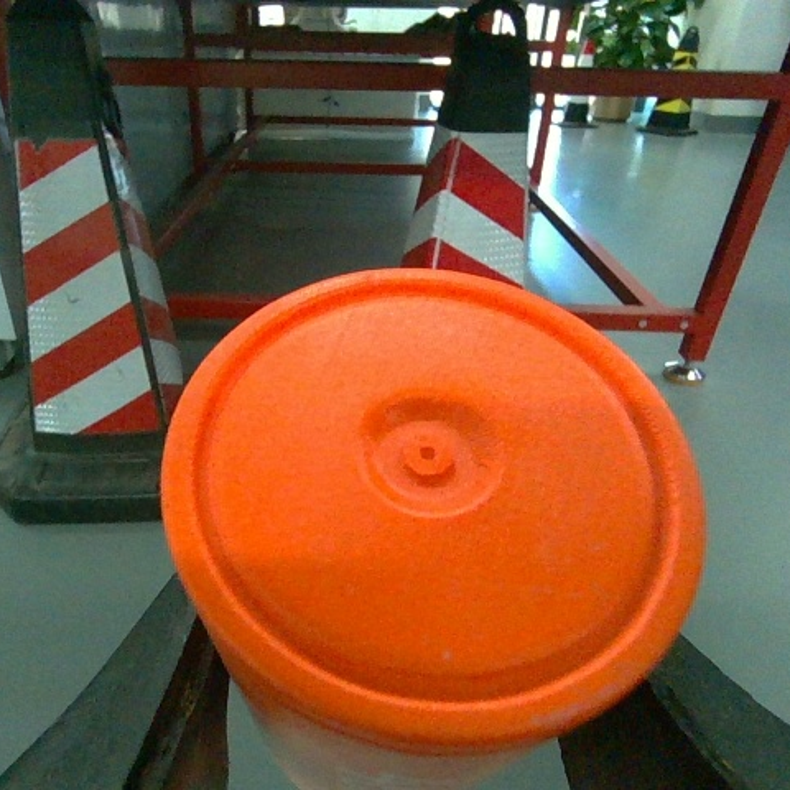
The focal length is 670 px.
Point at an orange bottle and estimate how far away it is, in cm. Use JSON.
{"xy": [430, 512], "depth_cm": 6.3}
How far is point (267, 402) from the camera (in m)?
0.064
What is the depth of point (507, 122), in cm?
86.1
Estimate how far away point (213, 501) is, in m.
0.062
